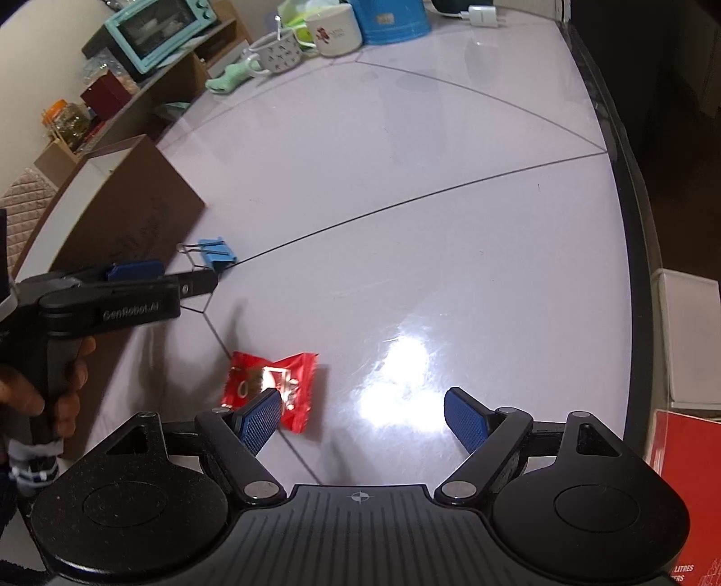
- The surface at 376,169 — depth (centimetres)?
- The surface at 376,169 sits about 29.9 centimetres away.
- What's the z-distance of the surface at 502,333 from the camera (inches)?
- It's roughly 8.2 inches from the lens.
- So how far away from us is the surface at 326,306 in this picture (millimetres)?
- Around 252 millimetres.
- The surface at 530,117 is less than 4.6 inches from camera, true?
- no
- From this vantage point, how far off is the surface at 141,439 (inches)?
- Roughly 3.0 inches.
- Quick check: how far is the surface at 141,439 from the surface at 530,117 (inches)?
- Around 15.8 inches, point to point.
